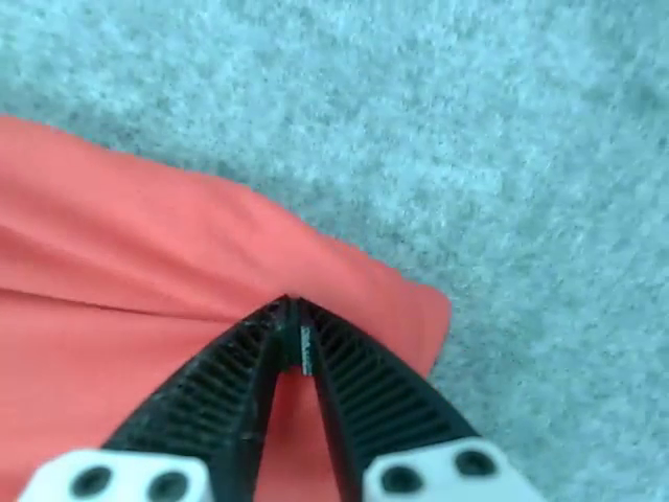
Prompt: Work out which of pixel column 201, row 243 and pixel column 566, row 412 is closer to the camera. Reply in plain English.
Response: I'd say pixel column 201, row 243.

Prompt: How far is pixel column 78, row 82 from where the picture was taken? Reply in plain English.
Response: Its depth is about 4.2 inches.

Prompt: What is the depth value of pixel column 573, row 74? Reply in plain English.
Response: About 4.5 inches from the camera.

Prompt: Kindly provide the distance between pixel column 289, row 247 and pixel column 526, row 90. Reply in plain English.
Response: Roughly 2.7 inches in a straight line.

